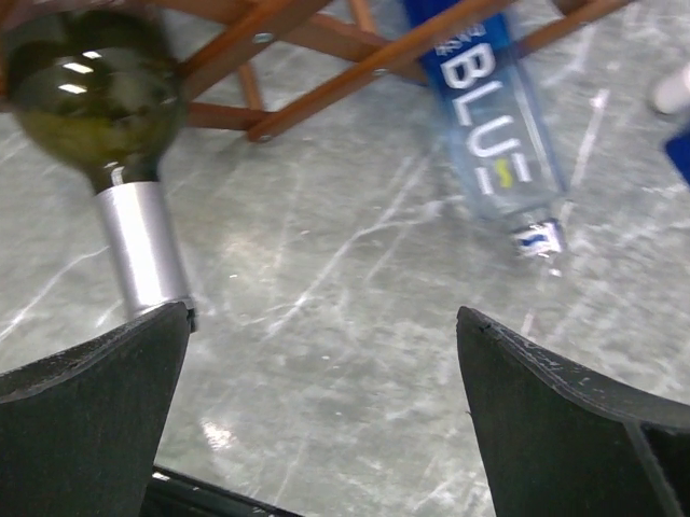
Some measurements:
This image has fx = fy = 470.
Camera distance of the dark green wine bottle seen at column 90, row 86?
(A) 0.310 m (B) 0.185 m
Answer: B
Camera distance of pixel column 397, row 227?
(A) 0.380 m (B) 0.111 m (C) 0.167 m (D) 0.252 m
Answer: A
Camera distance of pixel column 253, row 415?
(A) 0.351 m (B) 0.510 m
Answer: A
